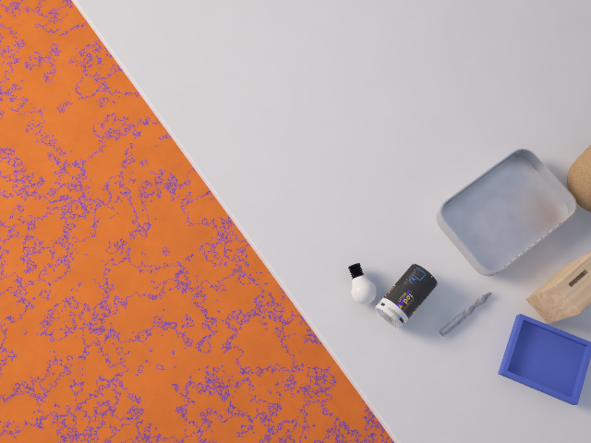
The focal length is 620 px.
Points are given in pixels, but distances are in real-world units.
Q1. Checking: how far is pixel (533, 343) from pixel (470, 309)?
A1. 2.8 inches

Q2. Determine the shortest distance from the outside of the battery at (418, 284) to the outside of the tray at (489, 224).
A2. 1.9 inches

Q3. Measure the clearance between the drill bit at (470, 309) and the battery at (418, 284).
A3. 1.3 inches

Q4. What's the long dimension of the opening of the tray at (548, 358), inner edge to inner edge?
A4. 2.7 inches

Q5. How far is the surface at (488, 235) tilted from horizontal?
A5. 0°

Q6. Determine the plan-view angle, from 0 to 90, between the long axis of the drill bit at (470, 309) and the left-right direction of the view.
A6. 38°

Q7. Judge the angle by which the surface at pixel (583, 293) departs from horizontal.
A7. 0°

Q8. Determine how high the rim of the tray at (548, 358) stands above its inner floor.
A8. 0.3 inches

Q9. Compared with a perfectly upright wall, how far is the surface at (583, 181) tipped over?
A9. 2°

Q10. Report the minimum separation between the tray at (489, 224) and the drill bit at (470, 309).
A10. 0.7 inches

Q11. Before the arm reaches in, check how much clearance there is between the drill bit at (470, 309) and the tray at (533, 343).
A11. 1.3 inches

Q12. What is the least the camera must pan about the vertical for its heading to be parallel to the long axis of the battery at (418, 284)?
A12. 41°

